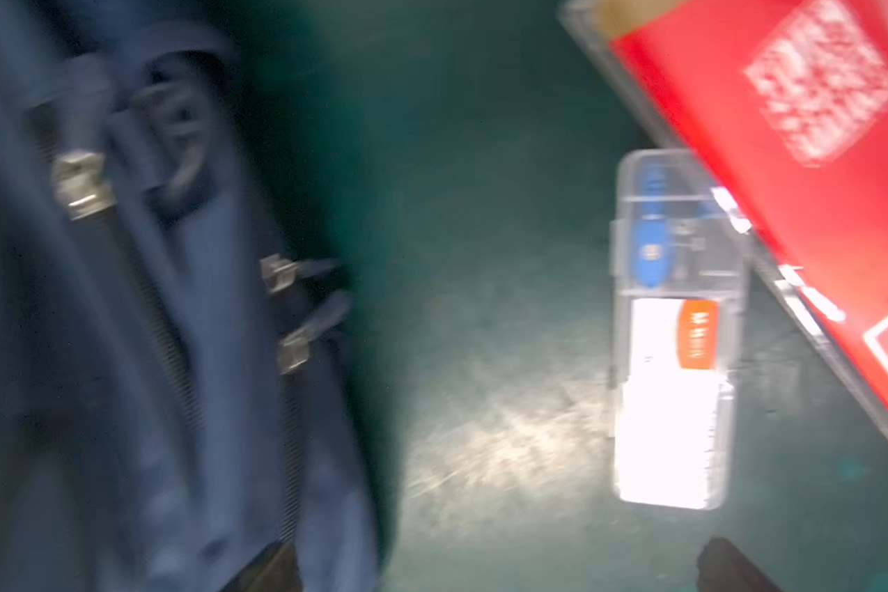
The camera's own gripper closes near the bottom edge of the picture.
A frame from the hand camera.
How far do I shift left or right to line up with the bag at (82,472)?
12.3 centimeters left to line up with the bag at (82,472).
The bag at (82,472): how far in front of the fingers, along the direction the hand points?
Around 4.4 centimeters to go.
